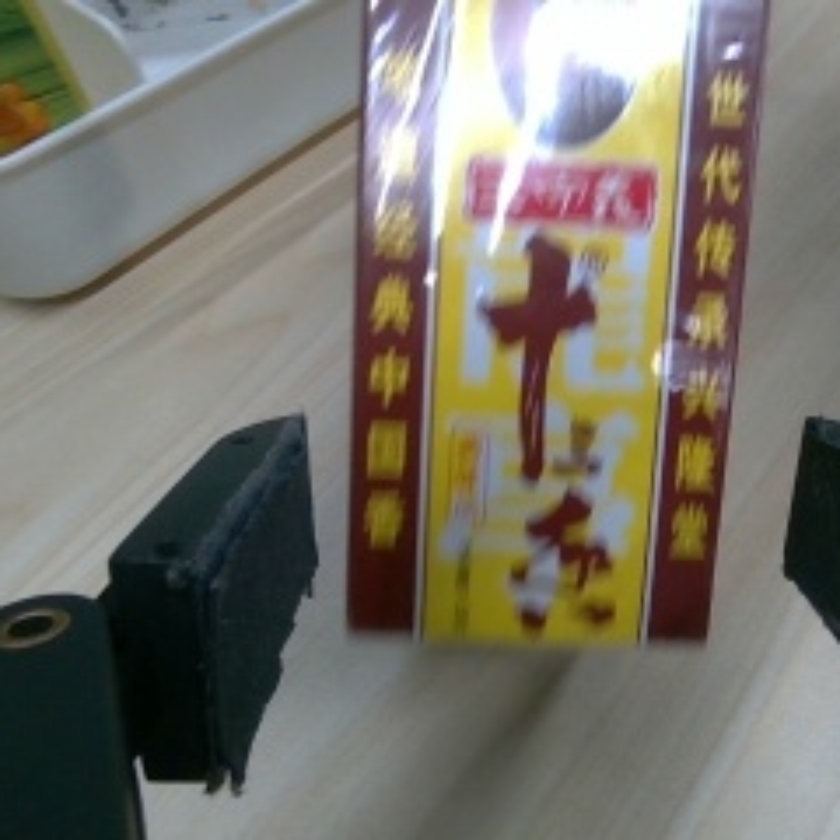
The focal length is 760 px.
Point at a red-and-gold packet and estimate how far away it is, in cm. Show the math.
Position in the image: (561, 113)
Edge pixels: (359, 311), (737, 326)
Size in the image = √((737 - 359)² + (326 - 311)²) = 378 px
Physical size ≈ 5.7 cm
Distance from the camera = focal length × physical size / size in the image = 760 × 5.7 / 378 = 11.5 cm
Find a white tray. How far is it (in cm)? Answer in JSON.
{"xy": [40, 218], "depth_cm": 18.7}
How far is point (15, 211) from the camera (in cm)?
18.2
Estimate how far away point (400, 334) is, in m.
0.115
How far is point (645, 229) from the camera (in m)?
0.113
